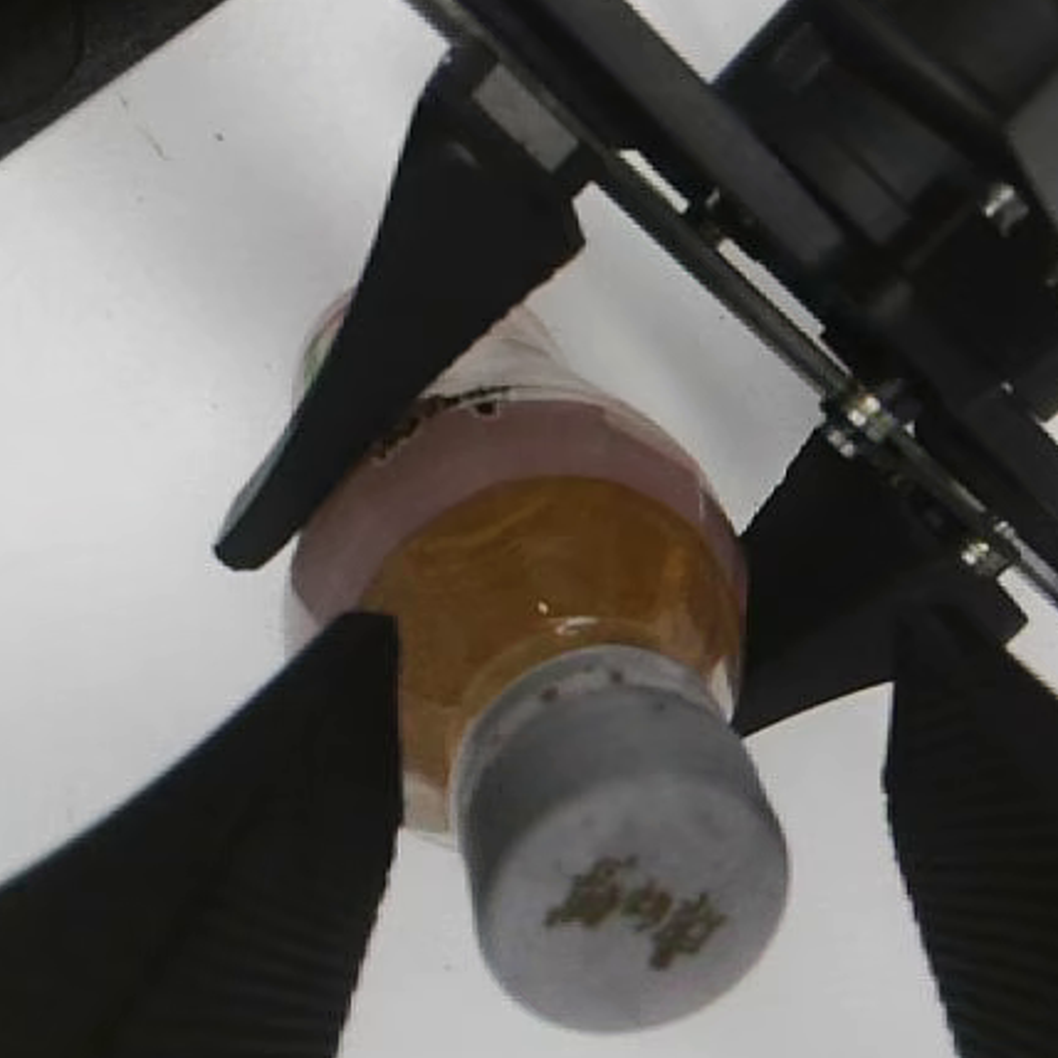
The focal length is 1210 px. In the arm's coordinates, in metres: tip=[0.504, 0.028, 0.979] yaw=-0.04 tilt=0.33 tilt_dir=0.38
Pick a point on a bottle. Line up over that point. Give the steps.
Bottle: at (547, 547)
Where the gripper would land: (654, 705)
Gap right in the image ≈ -0.003 m
Gap up in the image ≈ 0.008 m
Image right, in the arm's axes = (cos(yaw), sin(yaw)) = (cos(-0.04), sin(-0.04)) = (0.999, -0.040)
Image up, in the arm's axes = (-sin(yaw), cos(yaw)) = (0.040, 0.999)
Move = gap right · image right + gap up · image up = -0.003 · (0.999, -0.040) + 0.008 · (0.040, 0.999) = (-0.003, 0.008) m
Goal = tip + move = (0.504, 0.028) + (-0.003, 0.008) = (0.501, 0.036) m
Length of the move = √((-0.003)² + 0.008²) = 0.009 m
Lined up already (within 0.02 m)? 0.009 < 0.02, so yes
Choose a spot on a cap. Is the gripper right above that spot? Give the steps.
Cap: at (624, 849)
Where the gripper would land: (654, 705)
Gap right in the image ≈ -0.008 m
Gap up in the image ≈ -0.005 m
Image right, in the arm's axes = (cos(yaw), sin(yaw)) = (cos(-0.04), sin(-0.04)) = (0.999, -0.040)
Image up, in the arm's axes = (-sin(yaw), cos(yaw)) = (0.040, 0.999)
Move = gap right · image right + gap up · image up = -0.008 · (0.999, -0.040) + (-0.005) · (0.040, 0.999) = (-0.008, -0.005) m
Goal = tip + move = (0.504, 0.028) + (-0.008, -0.005) = (0.496, 0.023) m
Length of the move = √((-0.008)² + (-0.005)²) = 0.009 m
Lined up (within 0.02 m)? 0.009 < 0.02, so yes
